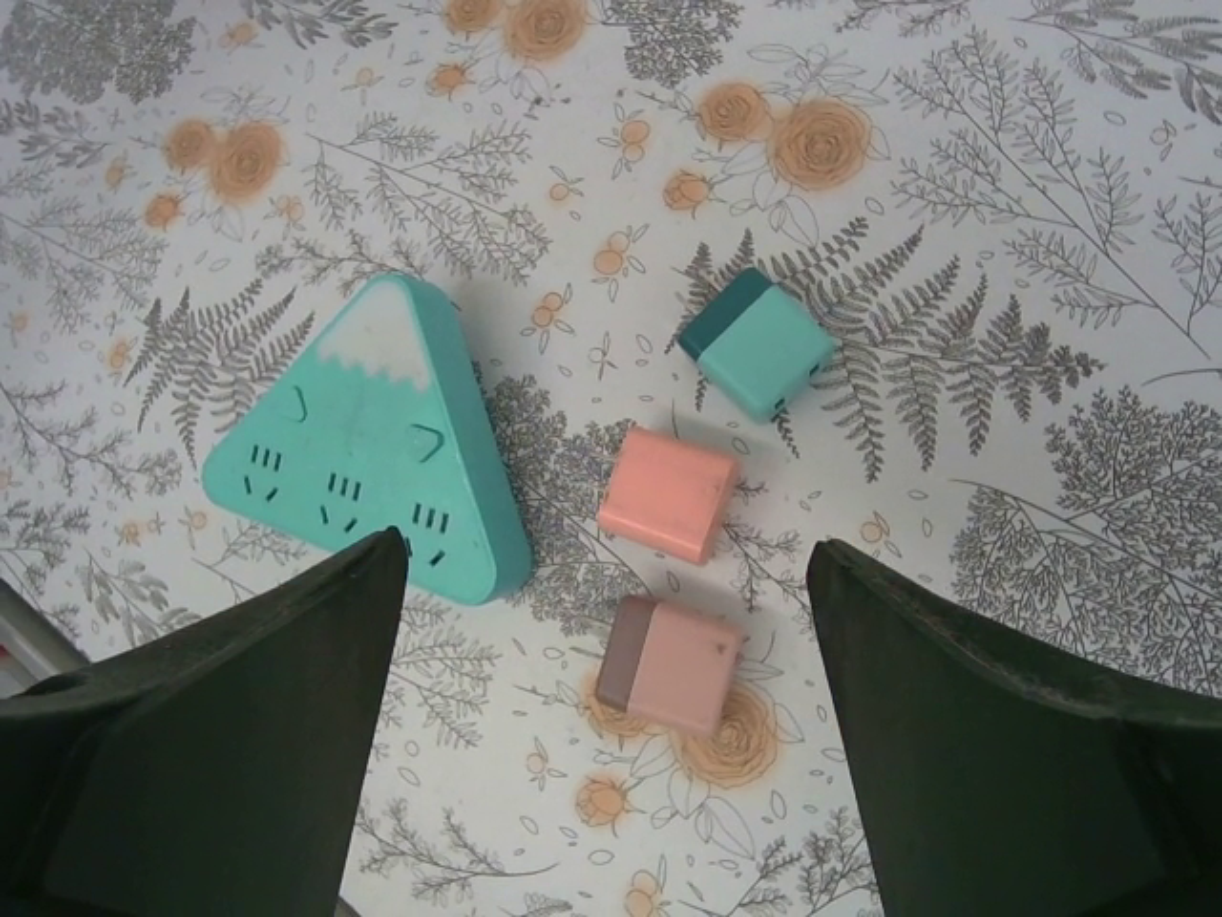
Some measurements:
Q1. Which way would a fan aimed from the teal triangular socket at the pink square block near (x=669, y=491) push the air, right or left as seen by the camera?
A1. Right.

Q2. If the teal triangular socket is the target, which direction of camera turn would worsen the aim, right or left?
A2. Right.

